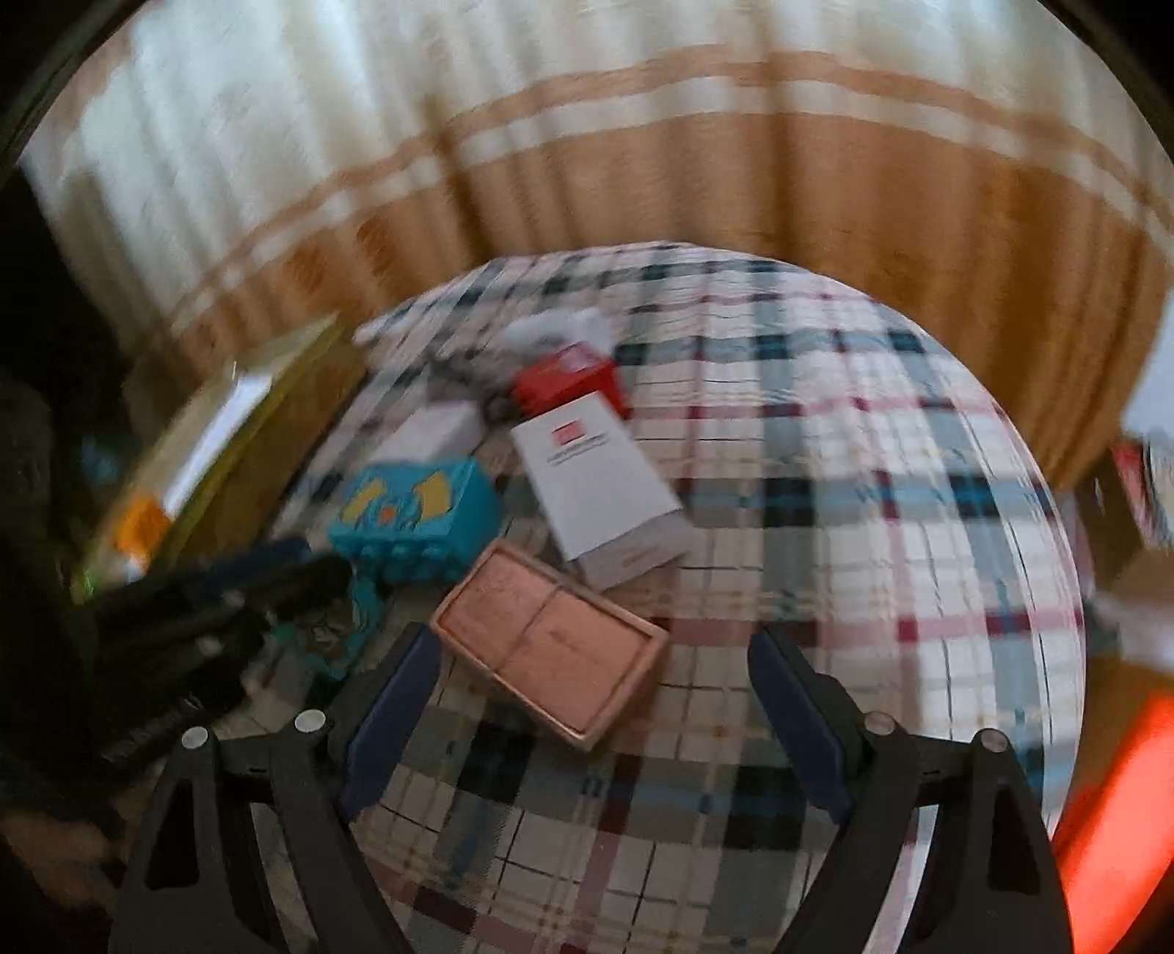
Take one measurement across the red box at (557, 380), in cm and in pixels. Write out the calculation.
Actual size ≈ 4.6 cm
Edge pixels: (516, 380), (617, 380)
Size in the image = 617 - 516 = 101 px
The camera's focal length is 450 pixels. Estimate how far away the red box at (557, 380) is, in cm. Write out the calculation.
Distance = focal length × actual size / size in the image = 450 × 4.6 / 101 = 20.5 cm
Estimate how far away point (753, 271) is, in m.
0.278
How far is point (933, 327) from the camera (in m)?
0.401
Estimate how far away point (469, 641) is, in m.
0.137
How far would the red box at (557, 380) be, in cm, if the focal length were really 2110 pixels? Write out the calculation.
Distance = focal length × actual size / size in the image = 2110 × 4.6 / 101 = 96.1 cm
